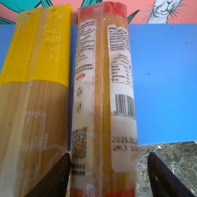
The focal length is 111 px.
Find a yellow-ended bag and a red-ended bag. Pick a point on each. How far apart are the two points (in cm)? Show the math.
Yellow-ended bag: at (34, 85), depth ≈ 11.9 cm
Red-ended bag: at (103, 102), depth ≈ 10.4 cm
Difference in the image plane ≈ 7.7 cm
Depth difference = 11.9 - 10.4 = 1.5 cm
Straight-line distance = sqrt(difference in the image plane^2 + depth difference^2) = sqrt(7.7^2 + 1.5^2) = 7.8 cm
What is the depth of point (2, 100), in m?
0.115
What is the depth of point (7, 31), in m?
0.193
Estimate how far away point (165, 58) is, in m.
0.184
